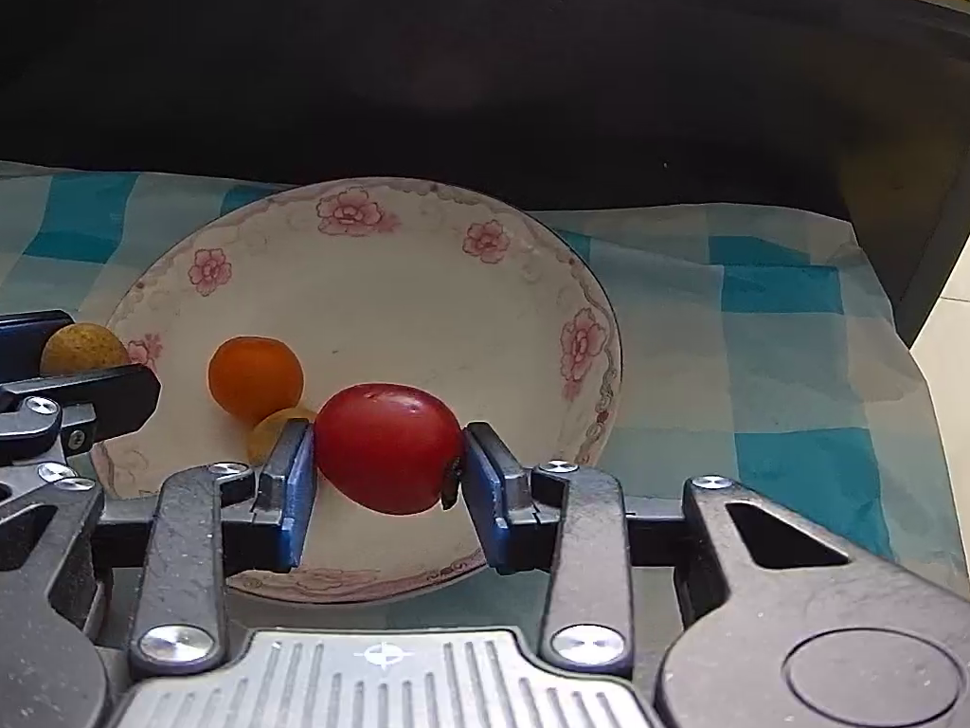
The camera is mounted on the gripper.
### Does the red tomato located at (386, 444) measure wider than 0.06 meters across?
no

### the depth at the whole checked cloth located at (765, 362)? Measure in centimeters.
The camera is 23.8 centimeters from the whole checked cloth located at (765, 362).

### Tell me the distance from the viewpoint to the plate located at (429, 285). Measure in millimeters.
The plate located at (429, 285) sits about 278 millimeters away.

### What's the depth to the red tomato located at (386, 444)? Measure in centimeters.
Roughly 12.9 centimeters.

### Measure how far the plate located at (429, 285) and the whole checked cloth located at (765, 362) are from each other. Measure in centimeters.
Just about 13.6 centimeters.

